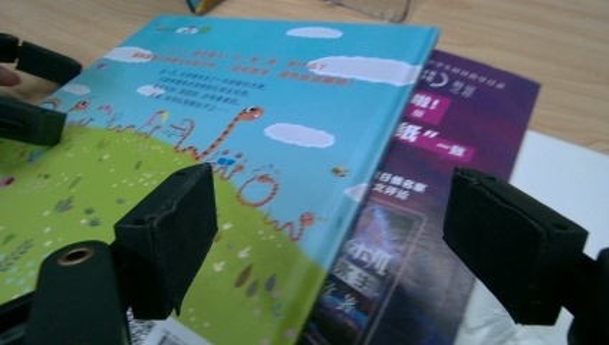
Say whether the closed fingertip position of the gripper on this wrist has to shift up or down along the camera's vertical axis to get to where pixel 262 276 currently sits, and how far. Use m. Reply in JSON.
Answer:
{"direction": "down", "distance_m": 0.033}

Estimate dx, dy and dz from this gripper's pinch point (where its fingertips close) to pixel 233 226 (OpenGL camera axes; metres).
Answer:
(-0.039, -0.017, -0.021)

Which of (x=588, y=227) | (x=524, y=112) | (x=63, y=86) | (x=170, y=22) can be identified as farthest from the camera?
(x=170, y=22)

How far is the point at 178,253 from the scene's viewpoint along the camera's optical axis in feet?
0.242

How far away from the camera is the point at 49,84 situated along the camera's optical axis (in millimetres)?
273

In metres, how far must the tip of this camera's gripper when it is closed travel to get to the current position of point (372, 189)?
0.041

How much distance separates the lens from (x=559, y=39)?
0.278m

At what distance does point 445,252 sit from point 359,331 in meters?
0.048

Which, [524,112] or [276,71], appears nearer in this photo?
[524,112]

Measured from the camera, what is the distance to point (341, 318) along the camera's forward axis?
11.6cm

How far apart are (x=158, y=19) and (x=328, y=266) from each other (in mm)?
296

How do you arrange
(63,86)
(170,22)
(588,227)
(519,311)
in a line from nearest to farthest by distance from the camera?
(519,311) < (588,227) < (63,86) < (170,22)

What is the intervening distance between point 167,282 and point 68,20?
1.292 ft

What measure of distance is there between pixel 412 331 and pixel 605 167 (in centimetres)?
13.5

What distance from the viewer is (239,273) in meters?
0.120

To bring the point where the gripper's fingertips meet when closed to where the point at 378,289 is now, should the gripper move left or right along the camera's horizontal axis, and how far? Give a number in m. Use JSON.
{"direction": "right", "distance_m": 0.020}

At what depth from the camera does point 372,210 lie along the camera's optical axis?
0.140 meters

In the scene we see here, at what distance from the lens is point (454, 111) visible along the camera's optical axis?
0.564ft

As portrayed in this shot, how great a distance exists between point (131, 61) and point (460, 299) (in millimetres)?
278

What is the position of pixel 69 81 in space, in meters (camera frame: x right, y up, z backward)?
(-0.199, 0.078, -0.264)

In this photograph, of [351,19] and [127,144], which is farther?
[351,19]

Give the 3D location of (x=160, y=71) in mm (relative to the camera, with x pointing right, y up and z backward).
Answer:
(-107, 76, -232)

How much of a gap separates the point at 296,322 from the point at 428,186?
0.086 meters

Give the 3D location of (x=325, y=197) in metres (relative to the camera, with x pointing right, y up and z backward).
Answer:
(0.009, -0.011, -0.134)

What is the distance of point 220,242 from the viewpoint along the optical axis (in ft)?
0.427

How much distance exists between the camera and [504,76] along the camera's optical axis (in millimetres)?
186

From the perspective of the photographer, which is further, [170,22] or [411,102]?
[170,22]
